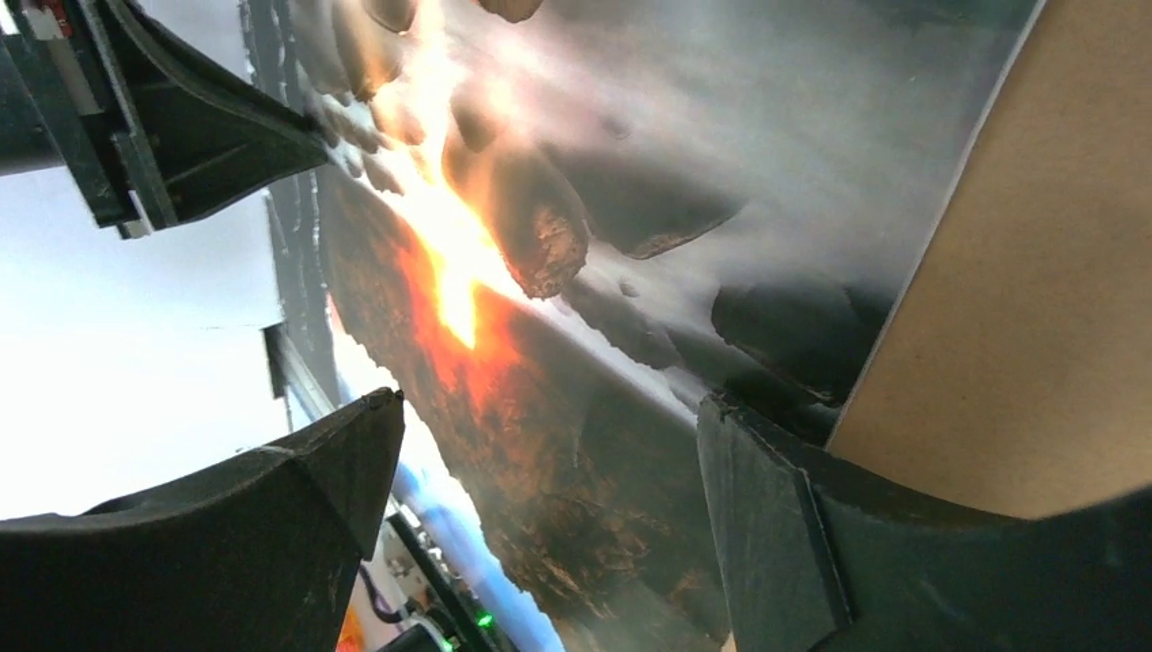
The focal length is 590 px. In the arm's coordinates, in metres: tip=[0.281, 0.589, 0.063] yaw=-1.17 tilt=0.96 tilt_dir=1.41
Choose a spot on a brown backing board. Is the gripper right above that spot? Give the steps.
Brown backing board: pixel (997, 414)
Where the gripper would land: (641, 361)
Gap right in the picture ≈ 0.084 m
Gap up in the picture ≈ 0.021 m, ignoring height (the point only appears below the landing spot because of the viewpoint)
Picture right, in the arm's axes = (cos(yaw), sin(yaw)) = (cos(-1.17), sin(-1.17)) = (0.390, -0.921)
Picture up, in the arm's axes = (-sin(yaw), cos(yaw)) = (0.921, 0.390)
Move = gap right × picture right + gap up × picture up = 0.084 × (0.390, -0.921) + 0.021 × (0.921, 0.390) = (0.052, -0.069) m
Target = tip + move = (0.281, 0.589) + (0.052, -0.069) = (0.333, 0.520) m
Distance to move = √(0.052² + (-0.069)²) = 0.086 m
Lined up (within 0.02 m)? 0.086 ≥ 0.02, so no
